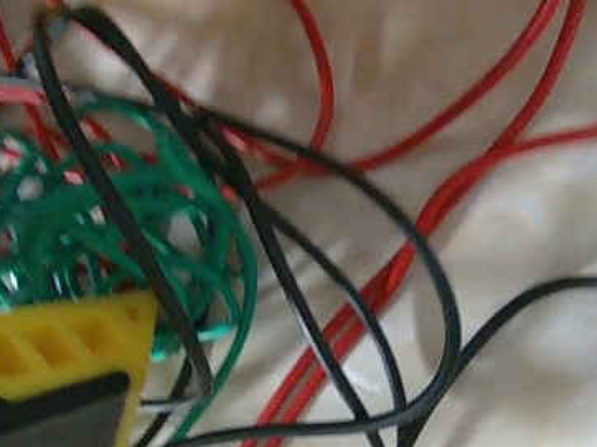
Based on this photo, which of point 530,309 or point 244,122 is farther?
point 244,122

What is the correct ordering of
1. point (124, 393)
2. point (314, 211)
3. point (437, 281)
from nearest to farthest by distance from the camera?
1. point (124, 393)
2. point (437, 281)
3. point (314, 211)

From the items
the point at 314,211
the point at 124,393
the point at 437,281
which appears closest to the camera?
the point at 124,393

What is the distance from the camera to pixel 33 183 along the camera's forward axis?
17.5cm

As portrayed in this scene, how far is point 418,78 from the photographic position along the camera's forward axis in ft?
0.525

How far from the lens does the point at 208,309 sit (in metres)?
0.166

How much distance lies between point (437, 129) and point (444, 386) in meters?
0.061

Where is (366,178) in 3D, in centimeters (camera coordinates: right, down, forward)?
(1.7, -1.1, 16.1)

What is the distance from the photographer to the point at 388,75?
6.40 inches

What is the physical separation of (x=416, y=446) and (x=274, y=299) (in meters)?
0.051

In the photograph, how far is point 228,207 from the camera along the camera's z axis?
158mm

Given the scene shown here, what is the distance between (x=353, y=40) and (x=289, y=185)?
0.040 metres

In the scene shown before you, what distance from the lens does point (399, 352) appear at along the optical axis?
0.154 metres

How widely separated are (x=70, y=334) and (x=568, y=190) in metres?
0.111

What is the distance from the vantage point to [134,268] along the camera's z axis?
15.5 centimetres

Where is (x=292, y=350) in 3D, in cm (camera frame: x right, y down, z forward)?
(-0.1, 3.2, 16.4)

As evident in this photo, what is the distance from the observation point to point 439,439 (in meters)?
0.149

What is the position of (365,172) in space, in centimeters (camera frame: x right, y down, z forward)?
(1.7, -1.2, 16.2)

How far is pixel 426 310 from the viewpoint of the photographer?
0.153 m

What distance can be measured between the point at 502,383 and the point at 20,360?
10.2 centimetres

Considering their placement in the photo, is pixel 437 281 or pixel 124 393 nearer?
pixel 124 393

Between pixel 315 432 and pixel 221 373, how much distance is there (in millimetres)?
29

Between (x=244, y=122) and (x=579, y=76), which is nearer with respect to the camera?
(x=579, y=76)
